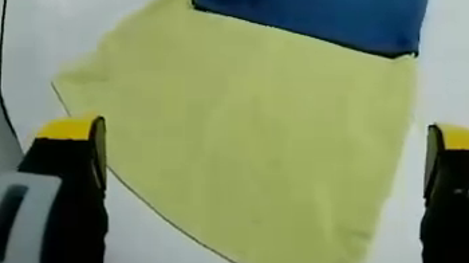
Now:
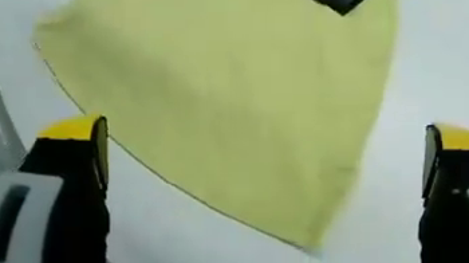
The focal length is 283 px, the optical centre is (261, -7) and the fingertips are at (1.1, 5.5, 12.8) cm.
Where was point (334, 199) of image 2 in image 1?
[350, 257]
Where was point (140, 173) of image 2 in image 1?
[161, 227]
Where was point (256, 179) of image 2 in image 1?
[278, 238]
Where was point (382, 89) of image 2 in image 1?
[398, 155]
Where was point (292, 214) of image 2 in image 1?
out of view
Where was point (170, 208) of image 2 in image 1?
[191, 259]
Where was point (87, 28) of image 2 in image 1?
[110, 81]
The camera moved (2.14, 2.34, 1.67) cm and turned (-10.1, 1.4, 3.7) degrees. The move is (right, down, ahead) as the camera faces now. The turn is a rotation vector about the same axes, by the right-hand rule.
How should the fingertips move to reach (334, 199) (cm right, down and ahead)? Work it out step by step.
Same point in image 1: (350, 257)
Lens distortion: too large to triangulate
Estimated depth ~ 13.5 cm
Right of the camera ~ 4.4 cm
Down from the camera ~ 12.6 cm
Offset = (right, down, depth) - fingertips = (4.4, 12.6, 13.5) - (1.1, 5.5, 12.8) = (3.3, 7.1, 0.7) cm
Between the fingers? no
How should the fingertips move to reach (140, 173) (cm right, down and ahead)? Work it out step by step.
Same point in image 1: (161, 227)
Lens distortion: too large to triangulate
Estimated depth ~ 15.9 cm
Right of the camera ~ -8.8 cm
Down from the camera ~ 12.9 cm
Offset = (right, down, depth) - fingertips = (-8.8, 12.9, 15.9) - (1.1, 5.5, 12.8) = (-9.9, 7.4, 3.1) cm
Between the fingers? no
